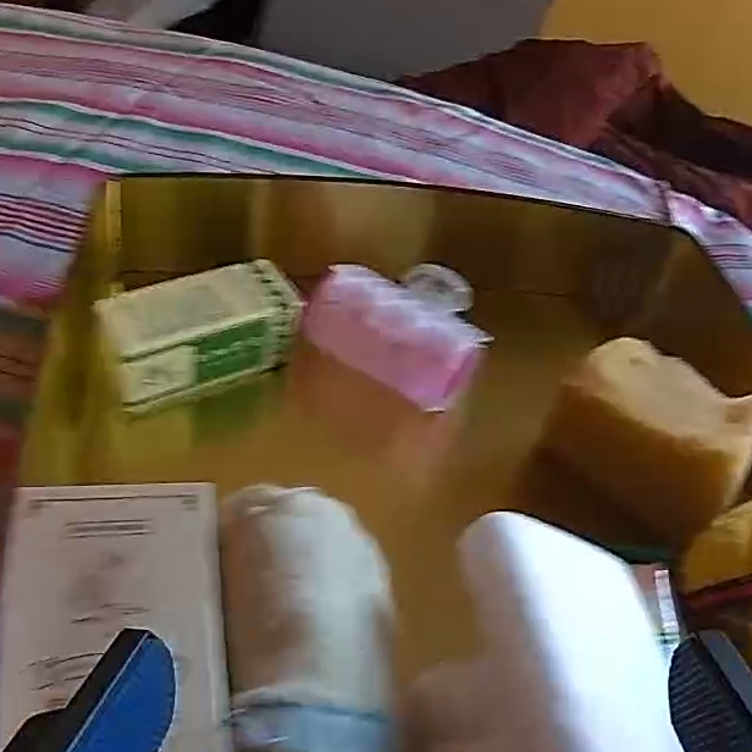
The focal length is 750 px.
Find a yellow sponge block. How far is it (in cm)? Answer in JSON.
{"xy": [642, 427], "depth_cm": 25.2}
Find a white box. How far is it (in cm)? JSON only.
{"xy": [93, 559], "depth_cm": 16.1}
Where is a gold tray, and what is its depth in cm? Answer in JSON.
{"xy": [560, 278], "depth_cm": 35.0}
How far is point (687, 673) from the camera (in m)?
0.11
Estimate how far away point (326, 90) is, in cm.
47.7
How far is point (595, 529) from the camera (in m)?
0.27
